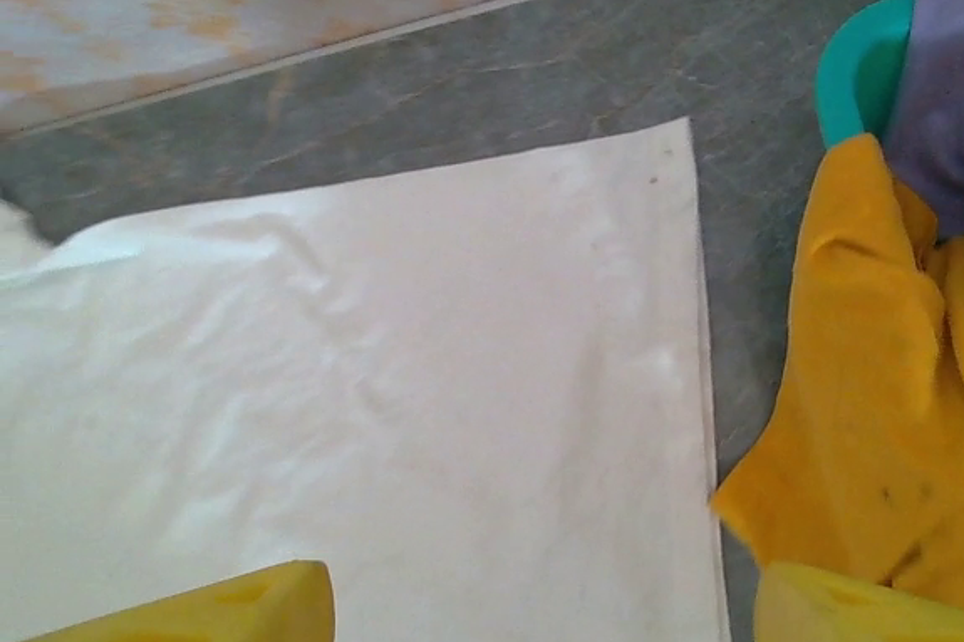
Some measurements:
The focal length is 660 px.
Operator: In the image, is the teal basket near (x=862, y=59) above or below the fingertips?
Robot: In the image, the teal basket near (x=862, y=59) is above the fingertips.
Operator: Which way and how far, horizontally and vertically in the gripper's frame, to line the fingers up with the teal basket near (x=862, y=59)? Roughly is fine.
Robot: The in-plane displacement from the gripper axis to the teal basket near (x=862, y=59) amounts to 12 cm to the right and 6 cm up.
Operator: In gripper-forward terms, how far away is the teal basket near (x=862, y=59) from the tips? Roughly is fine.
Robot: Along the tool axis, the teal basket near (x=862, y=59) sits beyond the tool tip by 19 cm.
